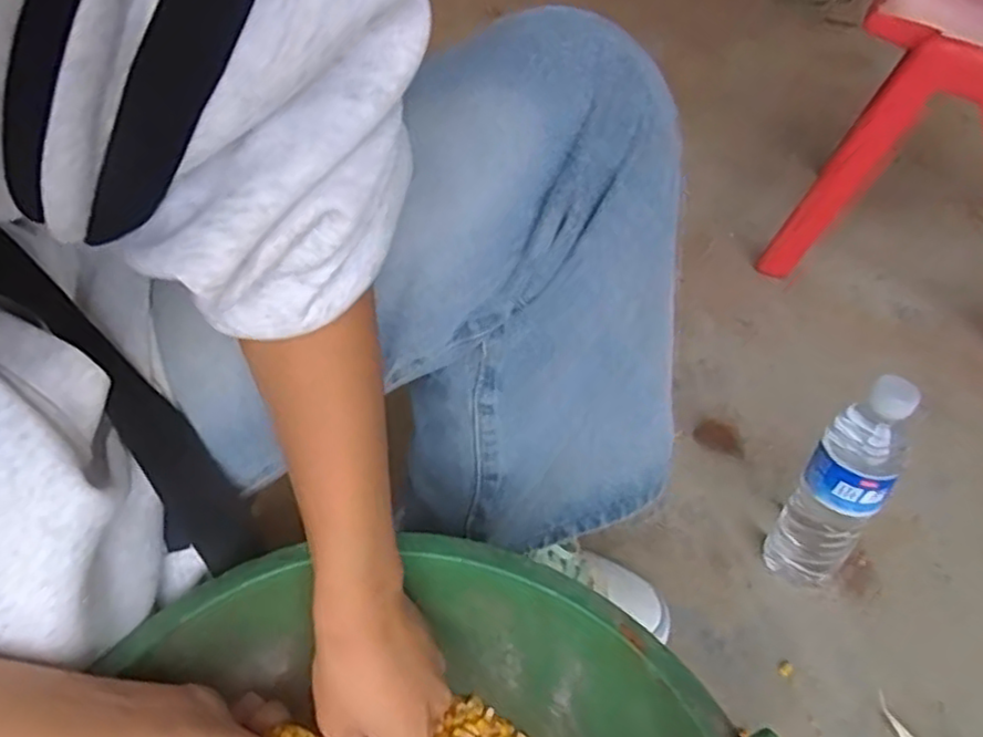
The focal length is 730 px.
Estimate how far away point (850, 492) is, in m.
0.55
